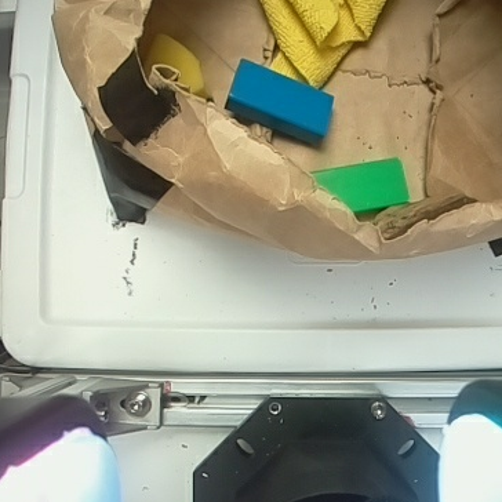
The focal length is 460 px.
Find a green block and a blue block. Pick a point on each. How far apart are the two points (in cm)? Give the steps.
Green block: pixel (368, 186), depth ~ 26.8 cm
Blue block: pixel (273, 101), depth ~ 26.1 cm
Gap in the image plane ~ 7.4 cm
Depth gap = 26.8 - 26.1 = 0.7 cm
Straight-line distance = sqrt(gap in the image plane**2 + depth gap**2) = sqrt(7.4**2 + 0.7**2) = 7.4 cm
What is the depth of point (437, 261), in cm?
27.9
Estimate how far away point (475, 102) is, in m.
0.282
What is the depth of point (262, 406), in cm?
26.0
